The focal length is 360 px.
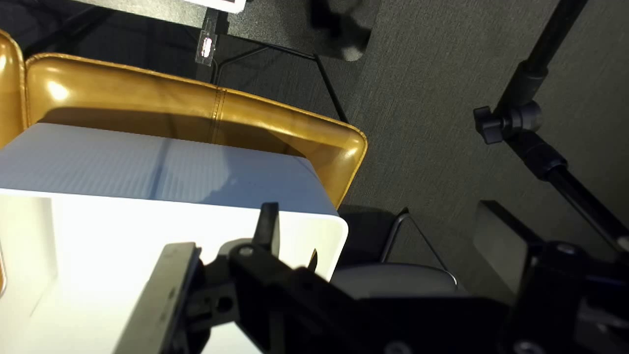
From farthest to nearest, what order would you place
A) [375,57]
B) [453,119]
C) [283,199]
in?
[453,119]
[375,57]
[283,199]

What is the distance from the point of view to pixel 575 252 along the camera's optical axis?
0.365 feet

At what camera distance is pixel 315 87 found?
1336 millimetres

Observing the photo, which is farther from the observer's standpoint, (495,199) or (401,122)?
(495,199)

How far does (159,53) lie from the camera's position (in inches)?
46.41

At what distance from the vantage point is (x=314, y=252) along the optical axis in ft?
1.645

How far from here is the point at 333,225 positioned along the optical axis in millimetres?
448

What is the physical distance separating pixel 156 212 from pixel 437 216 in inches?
58.36

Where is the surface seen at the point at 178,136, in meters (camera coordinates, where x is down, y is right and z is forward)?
(-0.055, -0.186, 0.494)

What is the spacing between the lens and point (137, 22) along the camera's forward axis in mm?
1126

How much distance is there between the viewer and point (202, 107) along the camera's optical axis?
0.484 meters

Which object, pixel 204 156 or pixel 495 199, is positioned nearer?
pixel 204 156

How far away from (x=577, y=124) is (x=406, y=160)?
82.3cm

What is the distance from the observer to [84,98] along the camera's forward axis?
1.444 ft

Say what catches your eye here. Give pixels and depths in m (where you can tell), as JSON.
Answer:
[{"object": "white open-topped bin", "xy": [236, 177], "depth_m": 0.421}, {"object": "black stand", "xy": [520, 113]}]

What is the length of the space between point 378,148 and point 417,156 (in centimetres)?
18.7

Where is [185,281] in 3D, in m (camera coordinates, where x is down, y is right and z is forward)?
(0.029, -0.036, 0.100)

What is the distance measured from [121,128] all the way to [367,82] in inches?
41.05
